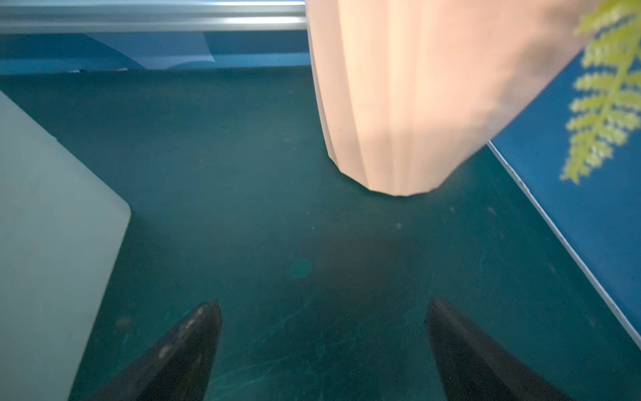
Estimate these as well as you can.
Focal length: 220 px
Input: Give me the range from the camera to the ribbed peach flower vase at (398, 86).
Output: 0.128 m.
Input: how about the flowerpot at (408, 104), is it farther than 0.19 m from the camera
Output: No.
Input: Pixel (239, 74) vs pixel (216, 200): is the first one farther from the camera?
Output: Yes.
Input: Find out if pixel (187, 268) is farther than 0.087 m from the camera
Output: Yes.
